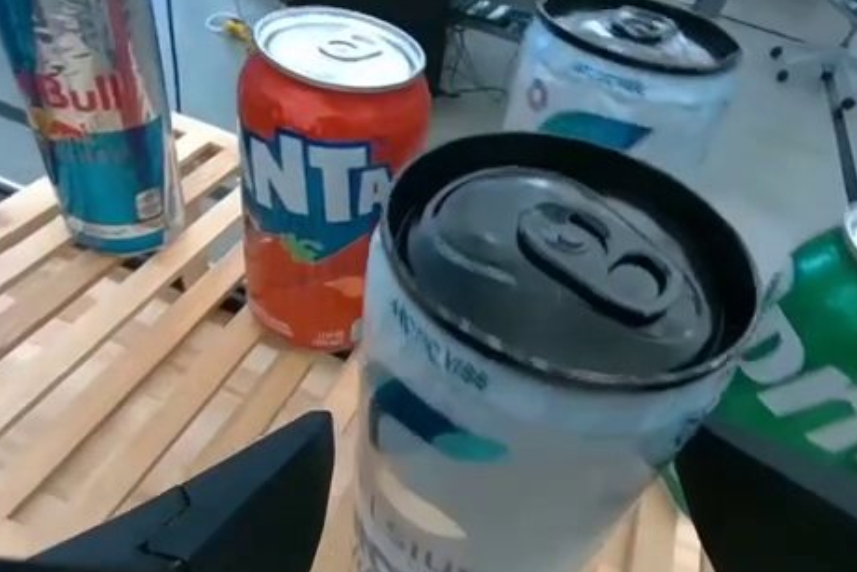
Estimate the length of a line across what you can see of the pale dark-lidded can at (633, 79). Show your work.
True span ≈ 5.5 cm
Edge pixels: (521, 47), (729, 107)
Apparent span = √((729 − 521)² + (107 − 47)²) = 216 px
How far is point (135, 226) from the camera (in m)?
0.270
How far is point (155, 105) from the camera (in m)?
0.246
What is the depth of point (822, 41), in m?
3.174
